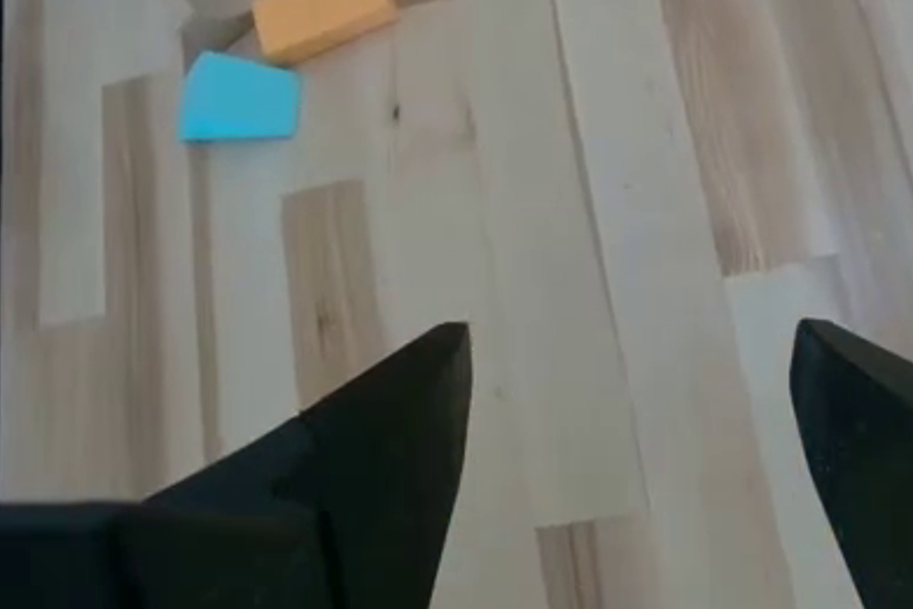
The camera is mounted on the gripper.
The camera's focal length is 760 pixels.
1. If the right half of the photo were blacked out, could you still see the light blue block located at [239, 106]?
yes
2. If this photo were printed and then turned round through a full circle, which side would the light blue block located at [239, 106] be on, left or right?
left
